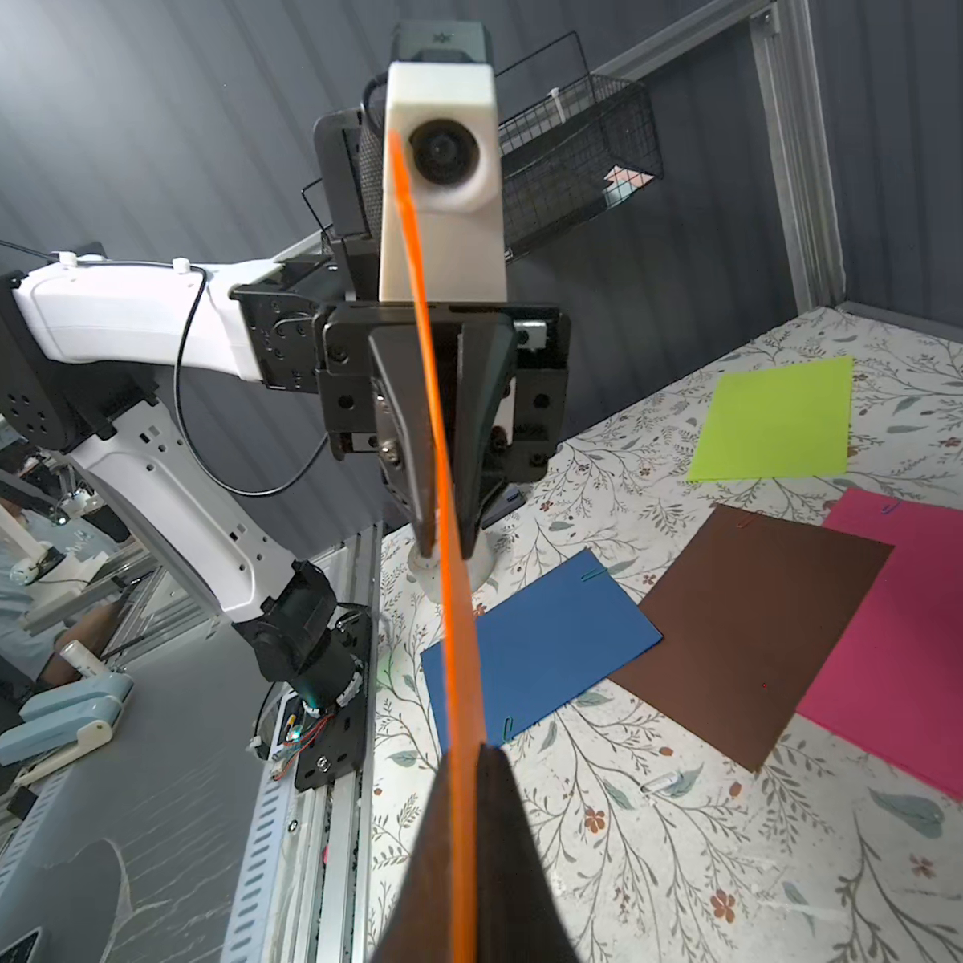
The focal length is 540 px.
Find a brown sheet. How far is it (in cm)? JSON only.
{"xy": [753, 603], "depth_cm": 43.9}
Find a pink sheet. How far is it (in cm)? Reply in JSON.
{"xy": [918, 684], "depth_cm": 34.1}
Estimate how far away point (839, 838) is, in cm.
30.1
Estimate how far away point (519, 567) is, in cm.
61.6
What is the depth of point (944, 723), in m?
0.319
